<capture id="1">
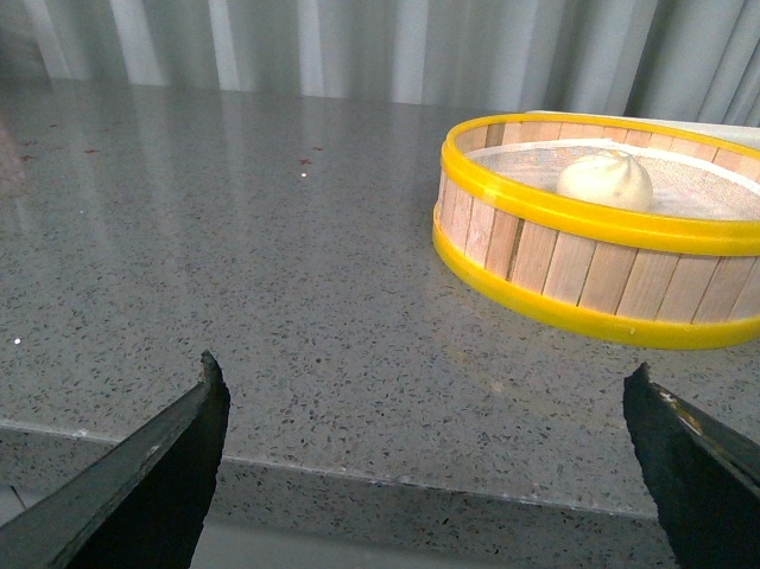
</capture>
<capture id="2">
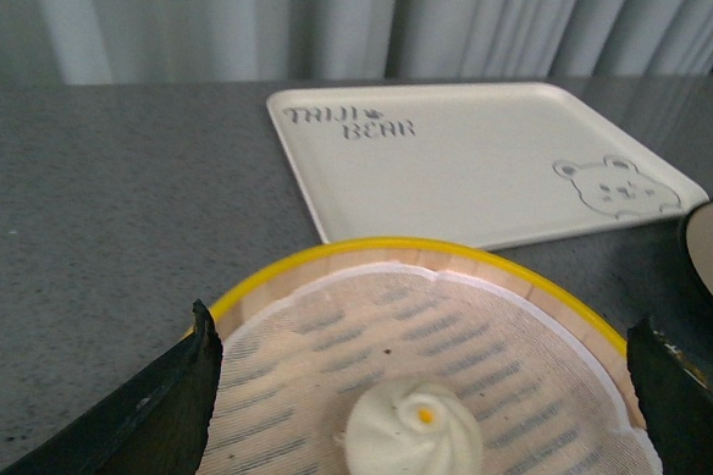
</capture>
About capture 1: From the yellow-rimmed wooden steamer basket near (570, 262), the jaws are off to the left as seen in the photo.
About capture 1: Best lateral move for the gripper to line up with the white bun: right.
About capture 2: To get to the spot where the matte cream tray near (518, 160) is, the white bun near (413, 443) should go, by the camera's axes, 13.1 centimetres right, 15.9 centimetres up and 31.0 centimetres forward.
